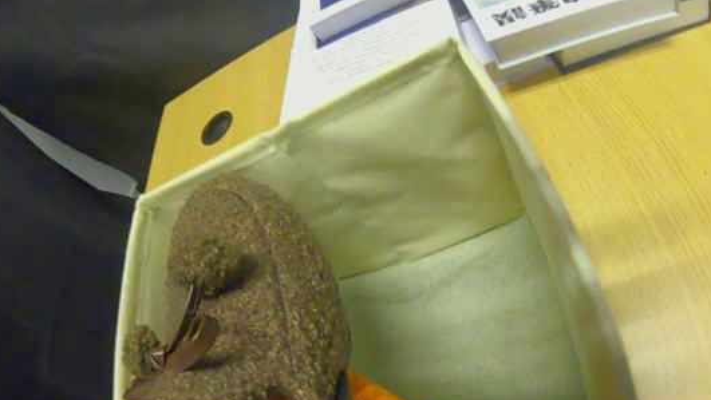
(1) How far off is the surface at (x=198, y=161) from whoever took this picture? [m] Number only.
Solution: 0.565
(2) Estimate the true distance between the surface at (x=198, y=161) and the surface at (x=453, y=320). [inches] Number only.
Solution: 16.9
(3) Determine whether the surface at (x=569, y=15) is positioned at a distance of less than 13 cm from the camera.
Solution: No.
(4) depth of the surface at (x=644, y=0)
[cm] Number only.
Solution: 23.8
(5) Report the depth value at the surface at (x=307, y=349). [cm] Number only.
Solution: 11.5
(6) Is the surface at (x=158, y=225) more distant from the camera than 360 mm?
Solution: No.
